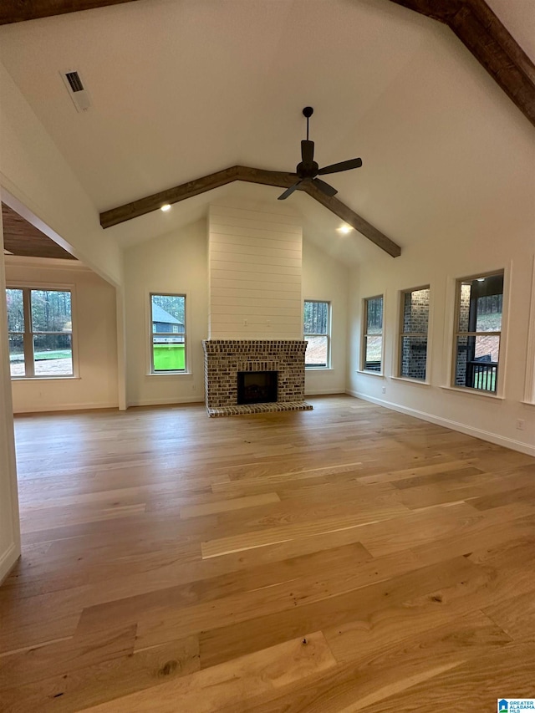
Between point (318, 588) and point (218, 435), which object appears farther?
point (218, 435)

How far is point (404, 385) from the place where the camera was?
529cm

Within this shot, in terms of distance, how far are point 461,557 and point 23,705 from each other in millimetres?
2239

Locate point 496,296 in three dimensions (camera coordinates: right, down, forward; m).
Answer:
(3.24, -0.85, 4.13)

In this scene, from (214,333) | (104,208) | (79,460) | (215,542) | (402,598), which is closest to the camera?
(402,598)

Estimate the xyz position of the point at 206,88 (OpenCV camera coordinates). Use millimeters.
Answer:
(-534, -2366, 2582)

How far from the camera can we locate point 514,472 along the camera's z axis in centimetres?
295

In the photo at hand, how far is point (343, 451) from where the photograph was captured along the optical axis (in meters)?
3.45

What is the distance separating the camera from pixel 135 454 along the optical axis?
3.38 meters

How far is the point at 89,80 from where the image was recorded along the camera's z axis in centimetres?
210

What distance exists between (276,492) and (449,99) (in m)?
4.10

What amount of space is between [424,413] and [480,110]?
393 centimetres

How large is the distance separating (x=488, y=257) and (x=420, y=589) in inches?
158

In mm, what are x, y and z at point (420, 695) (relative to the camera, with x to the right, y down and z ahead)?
(582, 1287, 1110)

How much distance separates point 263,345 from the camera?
5.62 metres

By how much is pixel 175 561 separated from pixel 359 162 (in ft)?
12.5

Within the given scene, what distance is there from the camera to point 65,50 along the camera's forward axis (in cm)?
187

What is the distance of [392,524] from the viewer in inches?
83.8

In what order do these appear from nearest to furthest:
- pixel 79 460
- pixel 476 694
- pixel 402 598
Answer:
pixel 476 694, pixel 402 598, pixel 79 460

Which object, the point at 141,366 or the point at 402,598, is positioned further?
the point at 141,366

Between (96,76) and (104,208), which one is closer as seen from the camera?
(96,76)

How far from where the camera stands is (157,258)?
5.69m

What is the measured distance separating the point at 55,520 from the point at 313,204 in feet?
18.3
